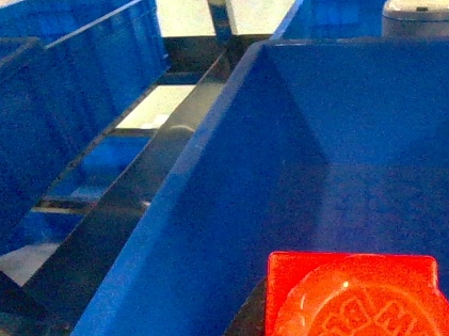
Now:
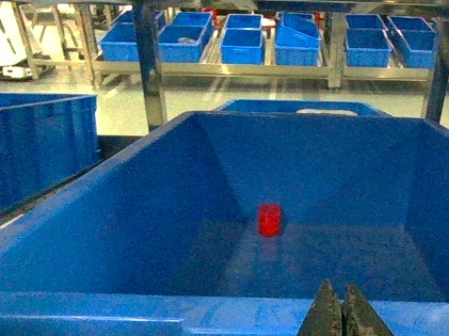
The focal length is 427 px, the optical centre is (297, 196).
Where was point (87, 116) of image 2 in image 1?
[149, 20]
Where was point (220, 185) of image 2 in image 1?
[298, 127]
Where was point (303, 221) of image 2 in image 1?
[393, 163]
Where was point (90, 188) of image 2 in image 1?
[151, 242]
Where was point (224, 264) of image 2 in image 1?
[307, 228]
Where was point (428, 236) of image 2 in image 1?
out of view
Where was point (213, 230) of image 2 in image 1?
[293, 179]
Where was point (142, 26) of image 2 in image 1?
out of view
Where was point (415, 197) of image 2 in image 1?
out of view
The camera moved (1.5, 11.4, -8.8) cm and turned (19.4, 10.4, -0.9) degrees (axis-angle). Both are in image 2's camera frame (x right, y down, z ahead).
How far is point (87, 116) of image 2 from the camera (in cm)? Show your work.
Match in image 1: (149, 20)
Lens distortion: small
Without the rotation = (149, 20) rotated by (-19.4, -10.4, 0.9) degrees = (73, 164)
Shift in y = 164 − 116 = 48 px
Pixels from centre = 164 − 196 = -32 px
Depth = (focal length × move down − pixels from centre × move ahead) / shift = (427 × 11.4 − (-32) × (-8.8)) / 48 = (4867.8 − 281.6) / 48 = 4586.2 / 48 = 95.5 cm
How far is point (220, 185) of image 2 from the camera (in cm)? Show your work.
Match in image 1: (298, 127)
Lens distortion: small
Without the rotation = (298, 127) rotated by (-19.4, -10.4, 0.9) degrees = (219, 273)
Shift in y = 273 − 185 = 88 px
Pixels from centre = 273 − 196 = 77 px
Depth = (focal length × move down − pixels from centre × move ahead) / shift = (427 × 11.4 − 77 × (-8.8)) / 88 = (4867.8 − (-677.6)) / 88 = 5545.4 / 88 = 63.0 cm
